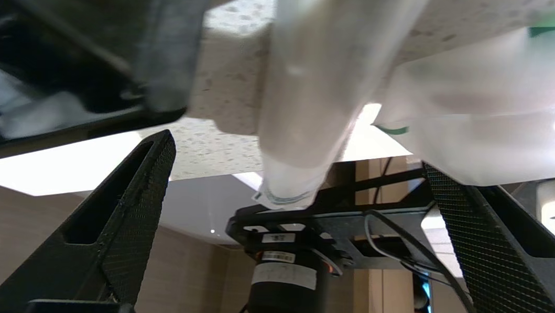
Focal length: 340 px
Along the camera's viewing axis, the surface at (263, 45) is 108 mm out.
Along the camera's viewing axis, the surface at (358, 299) is 1038 mm out.
Along the camera's viewing axis, the surface at (144, 251) is 91 mm out.
Along the camera's viewing axis, the surface at (102, 271) is 68 mm out.
